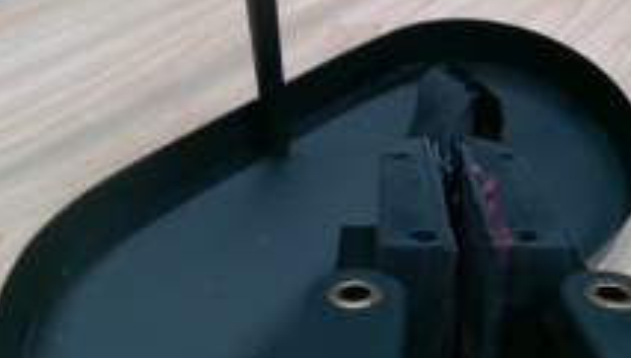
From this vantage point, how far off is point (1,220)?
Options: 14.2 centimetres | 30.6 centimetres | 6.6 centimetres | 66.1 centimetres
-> 30.6 centimetres
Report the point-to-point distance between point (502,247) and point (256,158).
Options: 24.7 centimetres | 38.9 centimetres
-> 24.7 centimetres
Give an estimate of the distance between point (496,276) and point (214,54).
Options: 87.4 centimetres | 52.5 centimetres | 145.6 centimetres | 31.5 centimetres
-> 31.5 centimetres
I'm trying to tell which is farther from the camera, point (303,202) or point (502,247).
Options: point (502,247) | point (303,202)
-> point (303,202)
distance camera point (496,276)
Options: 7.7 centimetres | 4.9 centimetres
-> 7.7 centimetres
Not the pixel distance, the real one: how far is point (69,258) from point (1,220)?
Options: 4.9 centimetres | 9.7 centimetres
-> 4.9 centimetres
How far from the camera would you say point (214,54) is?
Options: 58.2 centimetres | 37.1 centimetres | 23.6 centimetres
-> 37.1 centimetres
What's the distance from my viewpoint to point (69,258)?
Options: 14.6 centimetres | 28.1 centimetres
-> 28.1 centimetres
